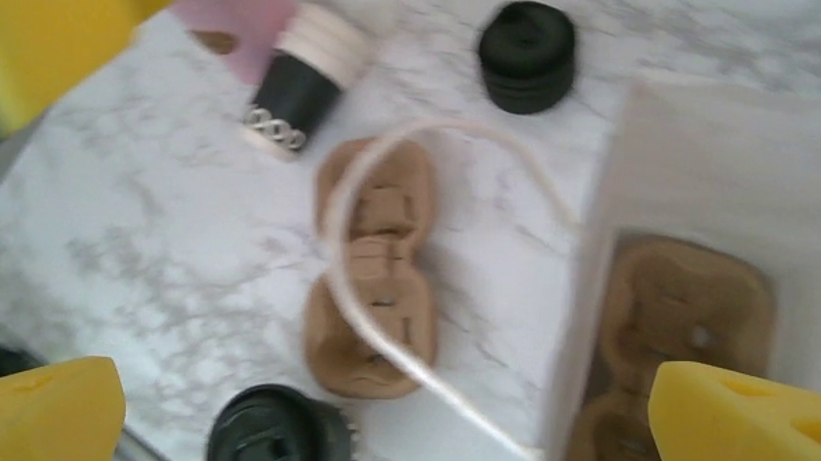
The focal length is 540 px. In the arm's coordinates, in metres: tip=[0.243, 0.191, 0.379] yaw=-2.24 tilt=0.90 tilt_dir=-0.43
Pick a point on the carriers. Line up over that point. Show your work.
Carriers: at (378, 256)
Where the gripper would land: (521, 417)
Gap right in the image ≈ -0.099 m
Gap up in the image ≈ 0.120 m
Image right, in the arm's axes = (cos(yaw), sin(yaw)) = (cos(-2.24), sin(-2.24)) = (-0.620, -0.784)
Image up, in the arm's axes = (-sin(yaw), cos(yaw)) = (0.784, -0.620)
Move = gap right × image right + gap up × image up = -0.099 × (-0.620, -0.784) + 0.120 × (0.784, -0.620) = (0.155, 0.003) m
New position = tip + move = (0.243, 0.191) + (0.155, 0.003) = (0.398, 0.194) m
Length of the move = √(0.155² + 0.003²) = 0.155 m
Already lined up (within 0.02 m)? 0.155 ≥ 0.02, so no
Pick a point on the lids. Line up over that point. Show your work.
Lids: at (527, 54)
Where the gripper would land: (521, 417)
Gap right in the image ≈ 0.037 m
Gap up in the image ≈ 0.279 m
Image right, in the arm's axes = (cos(yaw), sin(yaw)) = (cos(-2.24), sin(-2.24)) = (-0.620, -0.784)
Image up, in the arm's axes = (-sin(yaw), cos(yaw)) = (0.784, -0.620)
Move = gap right × image right + gap up × image up = 0.037 × (-0.620, -0.784) + 0.279 × (0.784, -0.620) = (0.196, -0.202) m
New position = tip + move = (0.243, 0.191) + (0.196, -0.202) = (0.439, -0.011) m
Length of the move = √(0.196² + (-0.202)²) = 0.281 m
Already lined up (within 0.02 m)? 0.281 ≥ 0.02, so no
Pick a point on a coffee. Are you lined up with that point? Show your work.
Coffee: at (278, 445)
Where the gripper would land: (521, 417)
Gap right in the image ≈ -0.144 m
Gap up in the image ≈ -0.018 m
Image right, in the arm's axes = (cos(yaw), sin(yaw)) = (cos(-2.24), sin(-2.24)) = (-0.620, -0.784)
Image up, in the arm's axes = (-sin(yaw), cos(yaw)) = (0.784, -0.620)
Move = gap right × image right + gap up × image up = -0.144 × (-0.620, -0.784) + (-0.018) × (0.784, -0.620) = (0.075, 0.124) m
New position = tip + move = (0.243, 0.191) + (0.075, 0.124) = (0.318, 0.315) m
Length of the move = √(0.075² + 0.124²) = 0.145 m
Lined up (within 0.02 m)? 0.145 ≥ 0.02, so no
